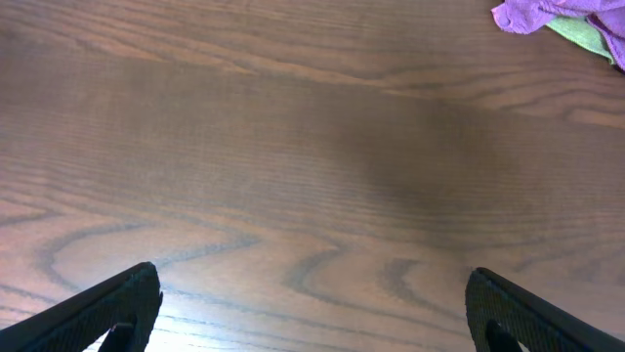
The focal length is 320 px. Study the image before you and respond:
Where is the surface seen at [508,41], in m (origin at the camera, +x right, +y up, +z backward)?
(0.244, 0.163, -0.385)

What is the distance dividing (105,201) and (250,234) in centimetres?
14.6

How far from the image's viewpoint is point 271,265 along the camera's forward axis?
303 millimetres

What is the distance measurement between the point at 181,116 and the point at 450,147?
0.29 m

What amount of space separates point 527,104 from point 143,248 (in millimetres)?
444

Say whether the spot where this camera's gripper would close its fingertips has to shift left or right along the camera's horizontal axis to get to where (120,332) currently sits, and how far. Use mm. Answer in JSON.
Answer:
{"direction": "left", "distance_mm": 49}

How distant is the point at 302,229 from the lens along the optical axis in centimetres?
31.3

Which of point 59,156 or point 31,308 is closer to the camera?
point 31,308

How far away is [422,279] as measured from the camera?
0.31 metres

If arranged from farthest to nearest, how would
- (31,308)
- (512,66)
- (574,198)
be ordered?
(512,66), (574,198), (31,308)

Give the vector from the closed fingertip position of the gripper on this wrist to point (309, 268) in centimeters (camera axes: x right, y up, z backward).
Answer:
(0.0, -5.5, -21.0)

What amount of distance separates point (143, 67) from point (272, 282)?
0.27m

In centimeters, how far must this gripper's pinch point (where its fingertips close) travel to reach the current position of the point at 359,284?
22.6

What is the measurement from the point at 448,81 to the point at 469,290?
327 millimetres

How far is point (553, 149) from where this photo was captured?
35.3cm

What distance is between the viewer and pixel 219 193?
0.32 m

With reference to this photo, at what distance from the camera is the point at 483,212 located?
1.081ft

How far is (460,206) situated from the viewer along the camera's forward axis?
12.97 inches

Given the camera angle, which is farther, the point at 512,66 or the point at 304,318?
the point at 512,66

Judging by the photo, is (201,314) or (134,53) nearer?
(201,314)

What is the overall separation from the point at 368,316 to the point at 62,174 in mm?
331

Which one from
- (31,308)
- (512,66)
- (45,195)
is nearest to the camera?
(31,308)

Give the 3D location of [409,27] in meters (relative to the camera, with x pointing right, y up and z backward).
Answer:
(0.121, 0.177, -0.381)

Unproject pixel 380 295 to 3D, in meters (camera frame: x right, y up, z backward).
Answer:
(0.068, -0.116, -0.302)

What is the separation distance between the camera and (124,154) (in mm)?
322

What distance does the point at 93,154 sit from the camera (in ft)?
1.05

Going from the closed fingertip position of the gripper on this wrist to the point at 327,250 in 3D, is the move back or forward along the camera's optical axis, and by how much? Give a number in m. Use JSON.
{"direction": "forward", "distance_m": 0.215}
